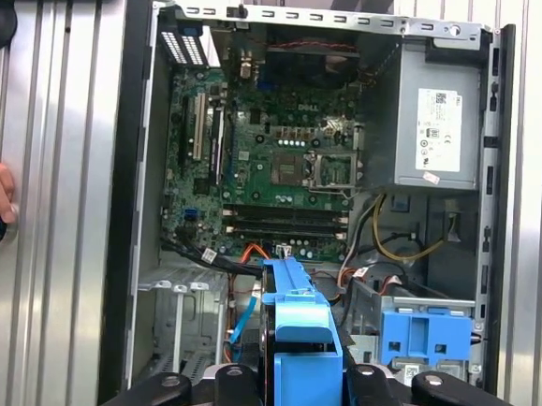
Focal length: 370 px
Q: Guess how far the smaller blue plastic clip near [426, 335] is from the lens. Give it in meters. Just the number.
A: 0.335
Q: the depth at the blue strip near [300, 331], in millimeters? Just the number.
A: 119
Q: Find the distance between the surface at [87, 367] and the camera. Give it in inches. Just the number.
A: 19.5
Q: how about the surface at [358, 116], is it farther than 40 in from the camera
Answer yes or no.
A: No.
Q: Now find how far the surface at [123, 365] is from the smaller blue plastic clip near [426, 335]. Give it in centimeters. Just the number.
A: 27.4
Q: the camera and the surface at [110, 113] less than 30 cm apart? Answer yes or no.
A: No.
